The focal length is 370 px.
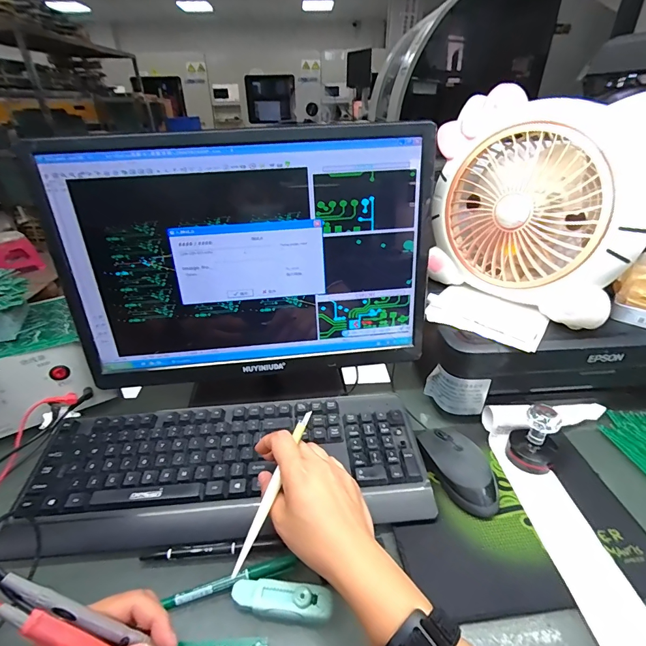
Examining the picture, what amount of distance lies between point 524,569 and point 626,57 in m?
2.611

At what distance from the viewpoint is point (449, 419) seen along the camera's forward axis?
52.2 cm

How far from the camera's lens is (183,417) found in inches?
18.56

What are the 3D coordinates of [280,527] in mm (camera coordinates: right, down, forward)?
(-35, 169, 306)

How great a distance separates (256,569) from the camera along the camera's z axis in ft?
1.138

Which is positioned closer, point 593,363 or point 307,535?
point 307,535

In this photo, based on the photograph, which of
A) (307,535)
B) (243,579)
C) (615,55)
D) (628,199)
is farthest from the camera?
(615,55)

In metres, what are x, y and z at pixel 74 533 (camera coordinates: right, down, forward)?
(-0.248, 0.210, 0.371)

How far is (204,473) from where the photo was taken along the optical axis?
16.22 inches

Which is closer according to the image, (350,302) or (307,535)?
(307,535)

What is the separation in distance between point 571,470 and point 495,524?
0.135 meters

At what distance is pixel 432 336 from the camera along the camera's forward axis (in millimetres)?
506

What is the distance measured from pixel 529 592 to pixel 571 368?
268 millimetres

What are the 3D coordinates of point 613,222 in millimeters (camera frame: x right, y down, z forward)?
(315, -109, 403)

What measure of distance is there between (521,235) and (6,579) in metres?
0.576

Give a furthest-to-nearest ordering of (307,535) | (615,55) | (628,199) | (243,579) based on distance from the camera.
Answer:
1. (615,55)
2. (628,199)
3. (243,579)
4. (307,535)

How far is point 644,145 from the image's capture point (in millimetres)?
377

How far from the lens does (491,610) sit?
0.325 metres

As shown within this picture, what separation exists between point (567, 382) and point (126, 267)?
1.908ft

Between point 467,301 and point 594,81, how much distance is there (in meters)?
2.369

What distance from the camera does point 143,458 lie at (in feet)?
1.398

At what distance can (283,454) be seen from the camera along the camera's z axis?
13.05 inches
